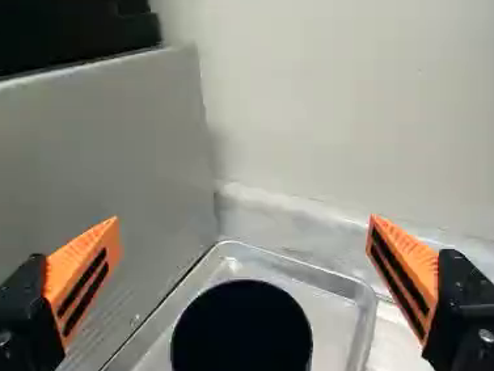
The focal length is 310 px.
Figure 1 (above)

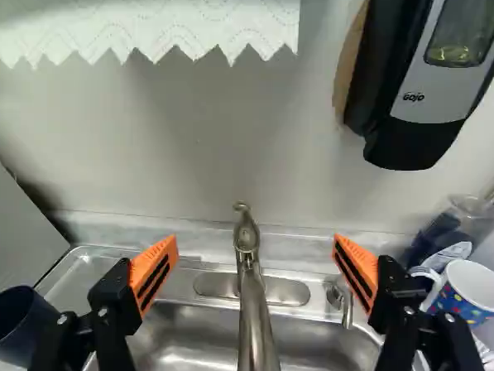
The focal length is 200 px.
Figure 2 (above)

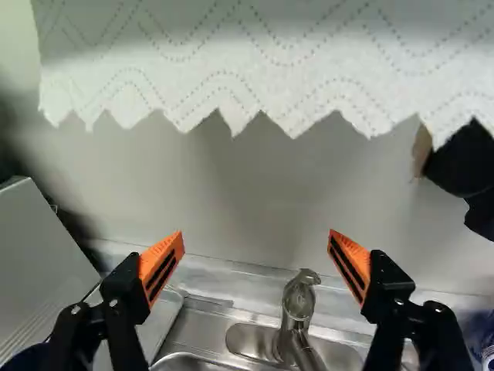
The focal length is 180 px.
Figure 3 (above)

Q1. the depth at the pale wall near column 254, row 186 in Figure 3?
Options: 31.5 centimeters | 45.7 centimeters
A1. 31.5 centimeters

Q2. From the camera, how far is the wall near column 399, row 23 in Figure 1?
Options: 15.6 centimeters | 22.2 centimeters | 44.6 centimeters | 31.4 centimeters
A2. 31.4 centimeters

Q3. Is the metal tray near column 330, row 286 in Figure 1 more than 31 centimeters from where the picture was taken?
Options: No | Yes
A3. Yes

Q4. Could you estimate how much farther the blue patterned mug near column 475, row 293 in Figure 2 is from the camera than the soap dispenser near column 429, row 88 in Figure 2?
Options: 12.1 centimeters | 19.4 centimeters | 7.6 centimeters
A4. 7.6 centimeters

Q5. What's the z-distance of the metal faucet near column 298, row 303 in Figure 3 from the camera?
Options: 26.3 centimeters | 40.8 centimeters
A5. 26.3 centimeters

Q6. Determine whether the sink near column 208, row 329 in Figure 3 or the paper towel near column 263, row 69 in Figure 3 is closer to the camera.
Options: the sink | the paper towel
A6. the paper towel

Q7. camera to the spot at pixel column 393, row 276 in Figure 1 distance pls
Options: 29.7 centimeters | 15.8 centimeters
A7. 15.8 centimeters

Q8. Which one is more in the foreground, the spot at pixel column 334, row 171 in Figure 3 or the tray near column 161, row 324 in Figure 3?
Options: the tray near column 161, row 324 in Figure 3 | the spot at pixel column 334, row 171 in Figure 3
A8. the spot at pixel column 334, row 171 in Figure 3

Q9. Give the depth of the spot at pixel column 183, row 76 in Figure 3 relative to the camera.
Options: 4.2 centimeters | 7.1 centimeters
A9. 7.1 centimeters

